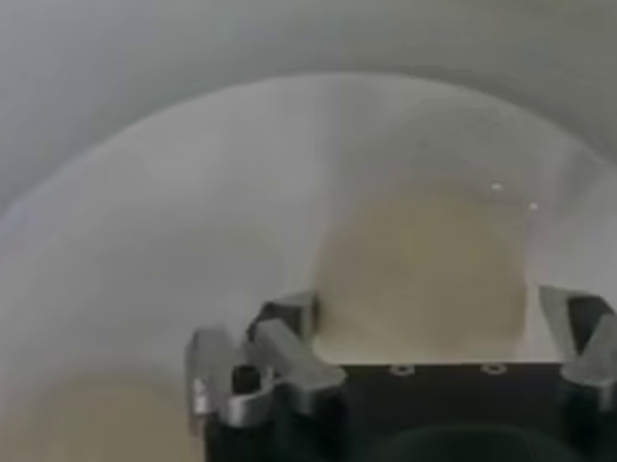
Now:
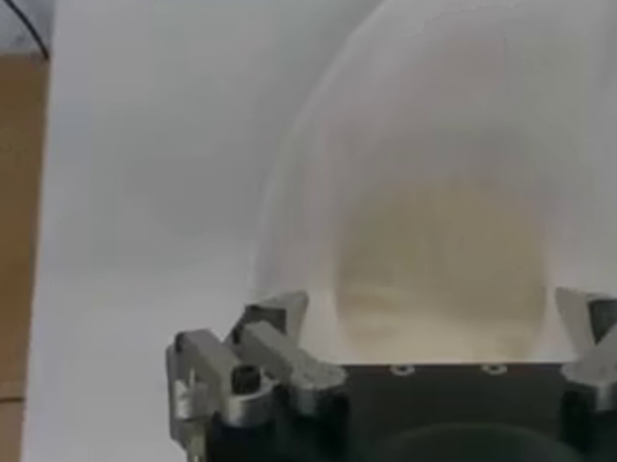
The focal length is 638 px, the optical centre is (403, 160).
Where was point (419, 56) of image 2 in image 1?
[83, 244]
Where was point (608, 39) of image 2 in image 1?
[311, 223]
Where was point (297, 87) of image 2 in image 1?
out of view
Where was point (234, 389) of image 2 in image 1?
on the gripper
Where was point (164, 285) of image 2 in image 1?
out of view
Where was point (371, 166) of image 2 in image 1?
[26, 363]
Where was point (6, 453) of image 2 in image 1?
out of view
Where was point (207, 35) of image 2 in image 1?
out of view
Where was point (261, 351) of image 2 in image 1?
on the gripper
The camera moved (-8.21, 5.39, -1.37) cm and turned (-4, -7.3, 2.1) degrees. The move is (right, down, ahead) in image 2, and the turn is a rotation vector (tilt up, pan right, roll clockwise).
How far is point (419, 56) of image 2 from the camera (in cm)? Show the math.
In image 1: (83, 244)
Lens distortion: small
Without the rotation = (83, 244) rotated by (4, 7.3, -2.1) degrees = (183, 205)
Shift in x = 183 - 419 = -236 px
Pixels from centre = 183 - 403 = -220 px
Depth = (focal length * move right - pixels from centre * move ahead) / shift = (638 * (-8.21) - (-220) * (-1.37)) / (-236) = (-5237.98 - 301.4) / (-236) = -5539.38 / (-236) = 23.5 cm
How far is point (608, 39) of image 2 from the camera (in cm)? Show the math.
In image 1: (311, 223)
Lens distortion: small
Without the rotation = (311, 223) rotated by (4, 7.3, -2.1) degrees = (395, 180)
Shift in x = 395 - 608 = -213 px
Pixels from centre = 395 - 403 = -8 px
Depth = (focal length * move right - pixels from centre * move ahead) / shift = (638 * (-8.21) - (-8) * (-1.37)) / (-213) = (-5237.98 - 10.96) / (-213) = -5248.94 / (-213) = 24.6 cm
